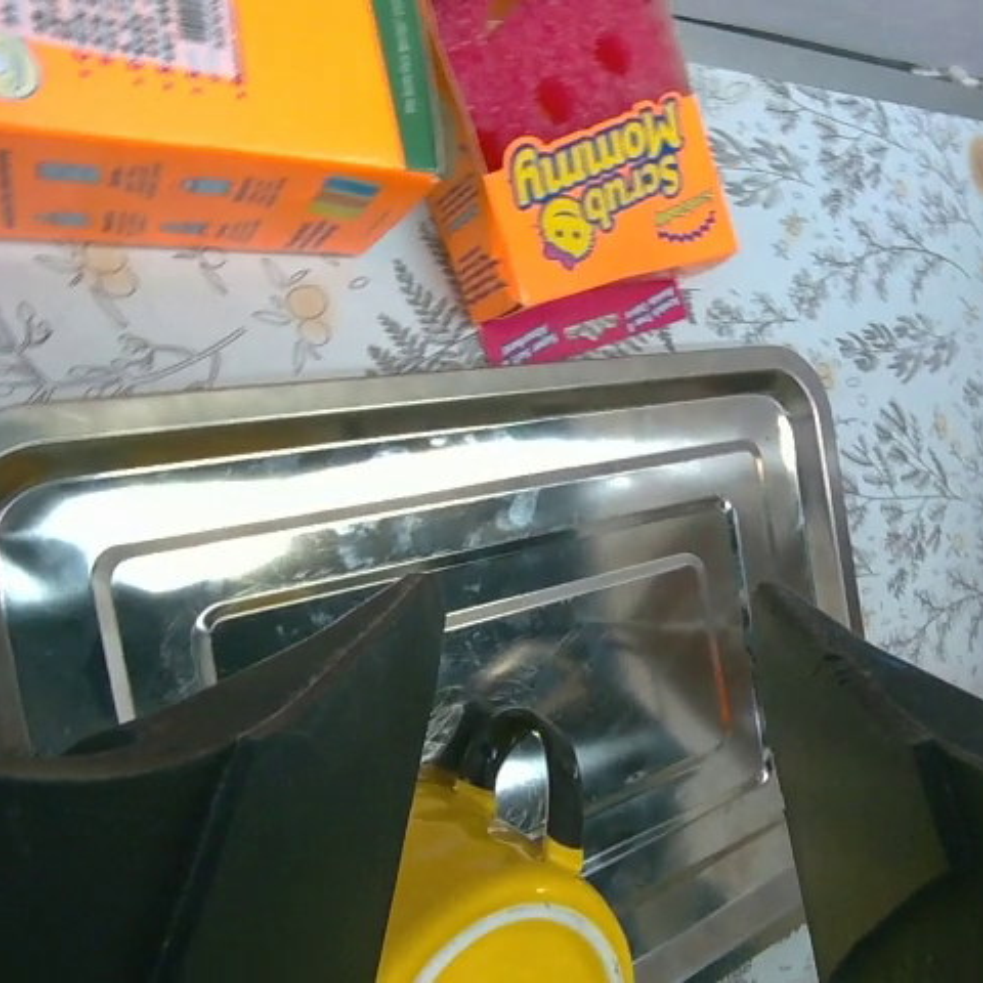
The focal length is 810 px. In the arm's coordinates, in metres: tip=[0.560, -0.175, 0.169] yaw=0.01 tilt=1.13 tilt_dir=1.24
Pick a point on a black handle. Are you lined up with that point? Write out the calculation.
Black handle: at (510, 725)
Spot straight below the gripper: (349, 600)
Gap right in the picture ≈ 0.055 m
Gap up in the picture ≈ -0.043 m
Picture right, in the arm's axes = (cos(yaw), sin(yaw)) = (cos(0.01), sin(0.01)) = (1.000, 0.010)
Picture up, in the arm's axes = (-sin(yaw), cos(yaw)) = (-0.010, 1.000)
Move = gap right × picture right + gap up × picture up = 0.055 × (1.000, 0.010) + (-0.043) × (-0.010, 1.000) = (0.055, -0.042) m
New position = tip + move = (0.560, -0.175) + (0.055, -0.042) = (0.615, -0.217) m
Length of the move = √(0.055² + (-0.042)²) = 0.069 m
Lined up (within 0.02 m)? 0.069 ≥ 0.02, so no
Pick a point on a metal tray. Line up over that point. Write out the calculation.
Metal tray: at (599, 510)
Spot straight below the gripper: (349, 600)
Gap right in the picture ≈ 0.097 m
Gap up in the picture ≈ 0.036 m
Picture right, in the arm's axes = (cos(yaw), sin(yaw)) = (cos(0.01), sin(0.01)) = (1.000, 0.010)
Picture up, in the arm's axes = (-sin(yaw), cos(yaw)) = (-0.010, 1.000)
Move = gap right × picture right + gap up × picture up = 0.097 × (1.000, 0.010) + 0.036 × (-0.010, 1.000) = (0.097, 0.037) m
New position = tip + move = (0.560, -0.175) + (0.097, 0.037) = (0.657, -0.138) m
Length of the move = √(0.097² + 0.037²) = 0.104 m
Lined up before moving (within 0.02 m)? 0.104 ≥ 0.02, so no
